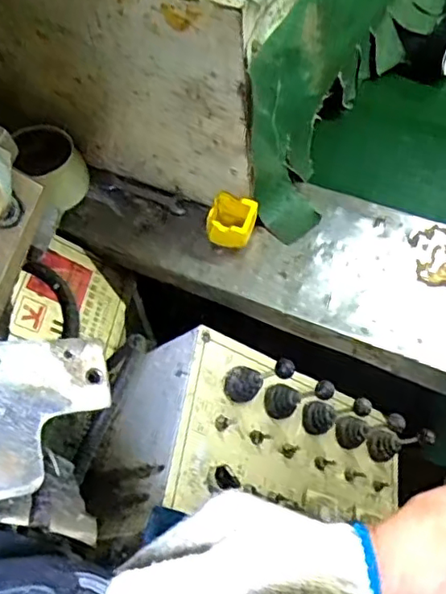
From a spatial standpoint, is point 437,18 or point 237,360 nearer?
point 237,360

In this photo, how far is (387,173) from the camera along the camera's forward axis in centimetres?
100.5

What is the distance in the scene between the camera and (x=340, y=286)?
32.09 inches

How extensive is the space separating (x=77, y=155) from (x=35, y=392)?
643 millimetres

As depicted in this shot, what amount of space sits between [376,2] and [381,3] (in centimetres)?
1.8

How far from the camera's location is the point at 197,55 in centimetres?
66.9

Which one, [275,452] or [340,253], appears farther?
[340,253]

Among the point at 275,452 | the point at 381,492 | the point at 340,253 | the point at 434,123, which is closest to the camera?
the point at 275,452

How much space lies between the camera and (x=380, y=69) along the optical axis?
1077 millimetres

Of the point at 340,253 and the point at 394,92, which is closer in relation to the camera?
the point at 340,253

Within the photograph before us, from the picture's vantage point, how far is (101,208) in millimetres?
924

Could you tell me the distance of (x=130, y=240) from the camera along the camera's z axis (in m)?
0.88

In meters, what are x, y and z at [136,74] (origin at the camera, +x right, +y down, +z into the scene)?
(-0.108, -0.279, 0.741)

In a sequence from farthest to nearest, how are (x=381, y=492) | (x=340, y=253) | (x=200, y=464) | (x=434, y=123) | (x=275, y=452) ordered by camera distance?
(x=434, y=123), (x=340, y=253), (x=381, y=492), (x=275, y=452), (x=200, y=464)

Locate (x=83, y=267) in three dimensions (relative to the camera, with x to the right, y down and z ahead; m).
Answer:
(-0.206, -0.044, 0.894)

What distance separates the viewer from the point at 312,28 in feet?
2.72

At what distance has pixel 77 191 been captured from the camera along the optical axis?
3.018 ft

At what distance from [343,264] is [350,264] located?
0.01 metres

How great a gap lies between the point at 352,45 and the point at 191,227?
437 mm

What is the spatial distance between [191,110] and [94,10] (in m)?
0.16

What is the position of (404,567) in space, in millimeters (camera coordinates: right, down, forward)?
(90, 134, 296)

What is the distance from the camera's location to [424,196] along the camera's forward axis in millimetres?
994

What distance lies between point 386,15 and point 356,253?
1.641 ft
